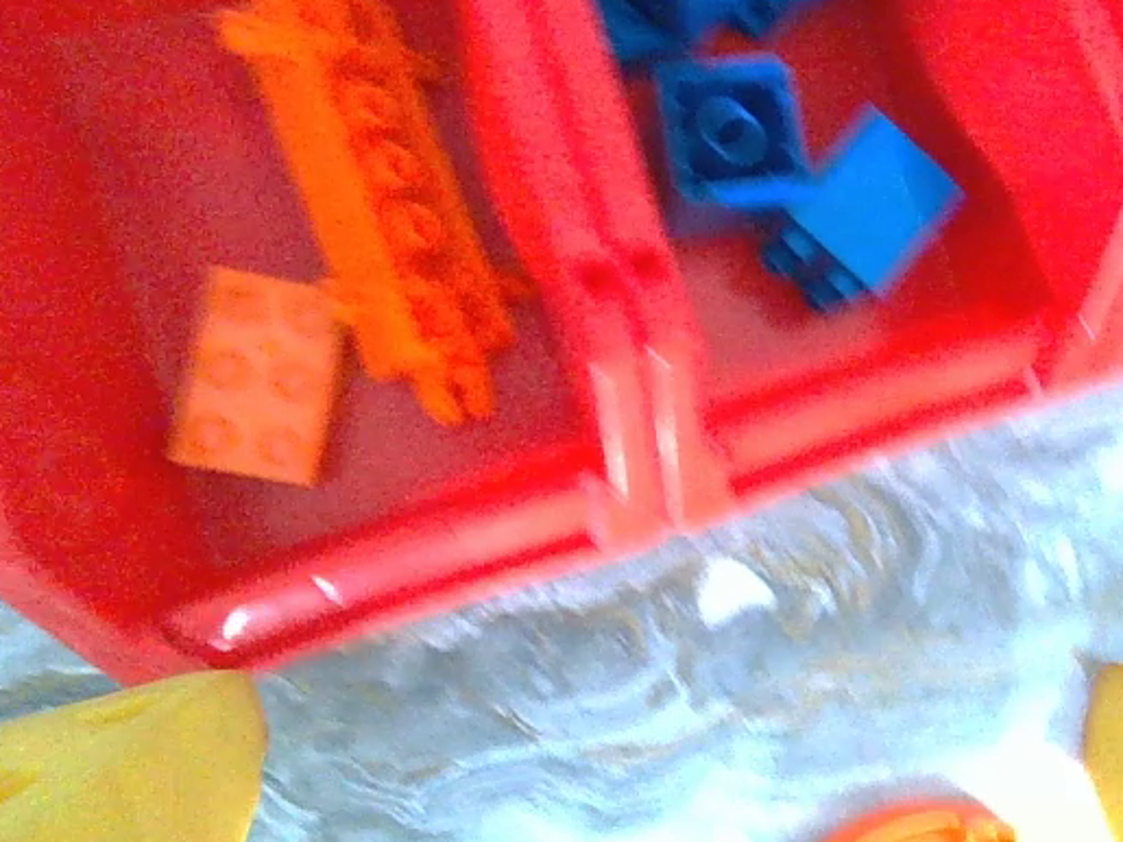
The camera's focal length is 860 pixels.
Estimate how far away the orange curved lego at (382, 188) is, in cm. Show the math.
Actual size ≈ 3.7 cm
Opposite edges: (312, 218), (449, 160)
Apparent size = √((449 - 312)² + (218 - 160)²) = 149 px
Depth = focal length × actual size / apparent size = 860 × 3.7 / 149 = 21.4 cm
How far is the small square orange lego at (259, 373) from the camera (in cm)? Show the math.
Actual size ≈ 4.7 cm
Opposite edges: (241, 473), (277, 280)
Apparent size = √((277 - 241)² + (473 - 280)²) = 196 px
Depth = focal length × actual size / apparent size = 860 × 4.7 / 196 = 20.6 cm
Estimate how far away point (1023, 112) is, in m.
0.207
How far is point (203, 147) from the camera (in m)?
0.224
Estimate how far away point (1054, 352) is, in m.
0.215
